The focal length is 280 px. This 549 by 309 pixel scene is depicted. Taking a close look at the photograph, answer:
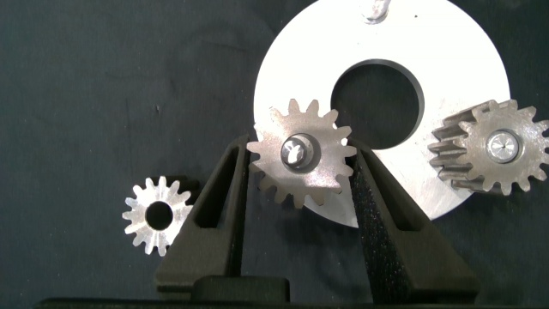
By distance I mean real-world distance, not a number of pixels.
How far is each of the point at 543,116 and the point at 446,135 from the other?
6.4 centimetres

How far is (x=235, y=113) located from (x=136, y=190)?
0.071m

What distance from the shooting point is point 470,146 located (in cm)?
12.5

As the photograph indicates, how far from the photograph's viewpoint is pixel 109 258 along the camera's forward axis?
0.570 feet

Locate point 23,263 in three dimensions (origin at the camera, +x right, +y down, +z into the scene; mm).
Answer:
(-163, 71, 179)

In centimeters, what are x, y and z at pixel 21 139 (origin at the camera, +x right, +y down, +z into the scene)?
(-16.8, -1.0, 18.4)

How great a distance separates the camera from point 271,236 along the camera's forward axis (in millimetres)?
166

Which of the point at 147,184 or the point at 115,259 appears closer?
the point at 147,184

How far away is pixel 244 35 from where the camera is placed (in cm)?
17.3

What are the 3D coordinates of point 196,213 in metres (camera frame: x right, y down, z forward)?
(-0.023, 0.017, 0.080)

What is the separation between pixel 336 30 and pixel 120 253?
190 millimetres

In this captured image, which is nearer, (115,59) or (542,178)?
(542,178)

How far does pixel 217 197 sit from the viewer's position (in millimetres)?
91

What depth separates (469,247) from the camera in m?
0.156

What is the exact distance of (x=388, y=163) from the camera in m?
0.154

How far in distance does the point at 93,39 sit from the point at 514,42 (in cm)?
25.9

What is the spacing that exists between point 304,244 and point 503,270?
112 millimetres

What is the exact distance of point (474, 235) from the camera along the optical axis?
156 mm

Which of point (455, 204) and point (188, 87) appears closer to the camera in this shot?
point (455, 204)

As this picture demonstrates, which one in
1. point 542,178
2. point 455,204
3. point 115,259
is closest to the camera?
point 542,178

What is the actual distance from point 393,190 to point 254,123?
0.321 ft

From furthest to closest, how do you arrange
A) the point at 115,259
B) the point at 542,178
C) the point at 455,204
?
the point at 115,259, the point at 455,204, the point at 542,178

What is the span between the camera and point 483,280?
155 millimetres
